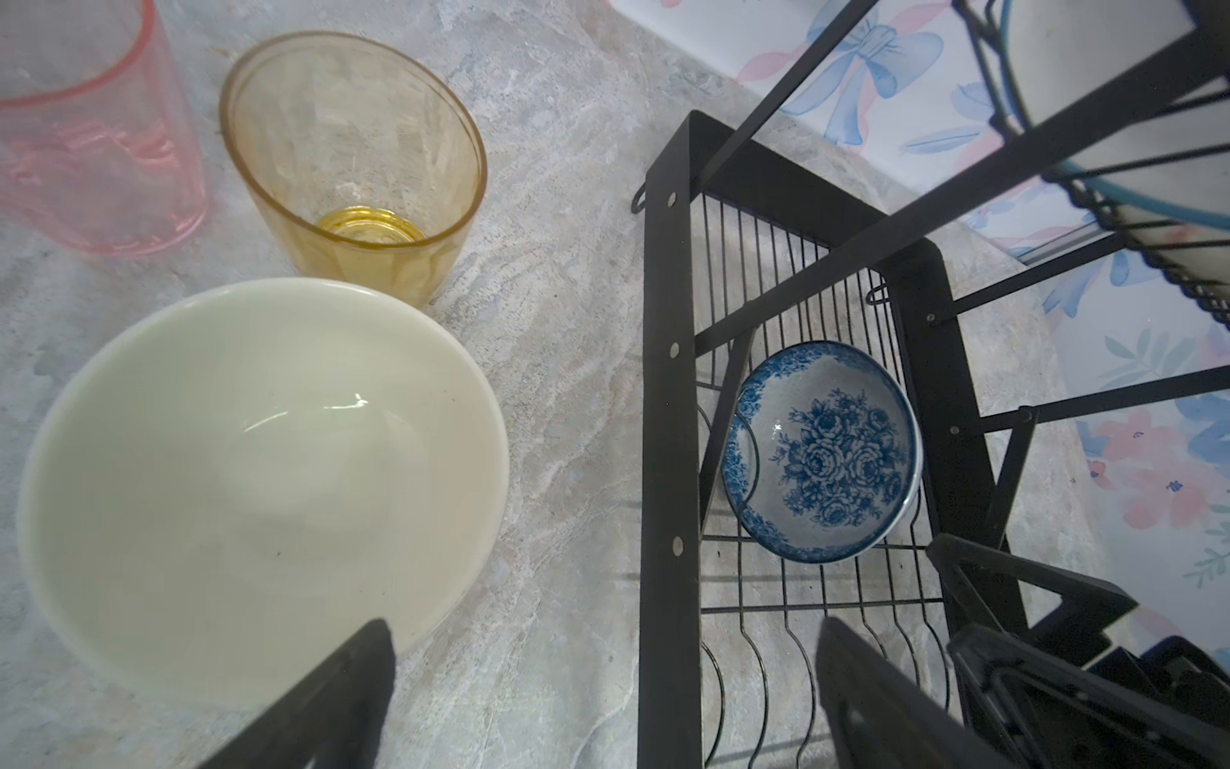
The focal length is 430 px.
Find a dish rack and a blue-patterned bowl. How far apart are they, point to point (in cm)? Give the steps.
Dish rack: at (728, 703), depth ≈ 25.9 cm
Blue-patterned bowl: at (822, 482), depth ≈ 27.5 cm
Gap in the image plane ≈ 13.8 cm
Depth gap = 27.5 - 25.9 = 1.6 cm
Distance = √(gap in the image plane² + depth gap²) = √(13.8² + 1.6²) = 13.9 cm
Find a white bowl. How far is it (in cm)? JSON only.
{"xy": [266, 479], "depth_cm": 16.5}
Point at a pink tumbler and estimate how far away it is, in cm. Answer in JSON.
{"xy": [100, 150], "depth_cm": 13.5}
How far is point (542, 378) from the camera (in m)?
0.259
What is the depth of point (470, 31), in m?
0.301
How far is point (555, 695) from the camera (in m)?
0.219
